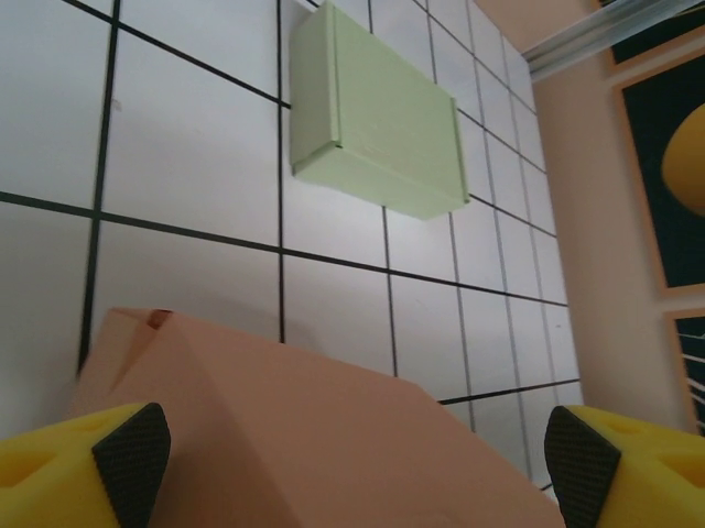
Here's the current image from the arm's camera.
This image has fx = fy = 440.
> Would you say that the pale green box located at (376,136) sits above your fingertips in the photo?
yes
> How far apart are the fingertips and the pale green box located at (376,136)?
8.7 in
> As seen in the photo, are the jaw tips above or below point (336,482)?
above
